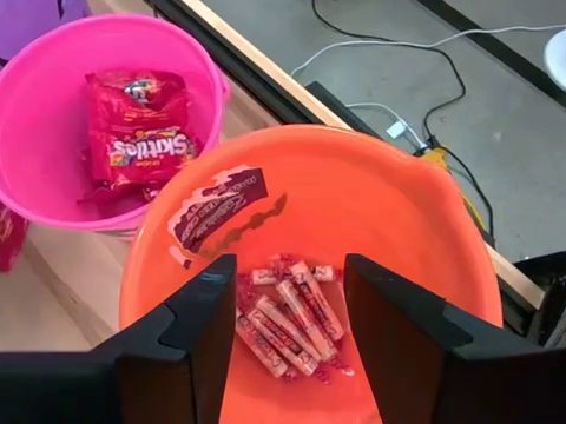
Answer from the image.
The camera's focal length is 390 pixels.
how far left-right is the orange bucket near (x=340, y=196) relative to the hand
right: 0.034 meters
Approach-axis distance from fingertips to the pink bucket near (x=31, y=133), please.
0.164 meters
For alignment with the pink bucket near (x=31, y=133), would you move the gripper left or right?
left
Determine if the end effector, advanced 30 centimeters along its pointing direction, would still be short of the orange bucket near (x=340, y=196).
no
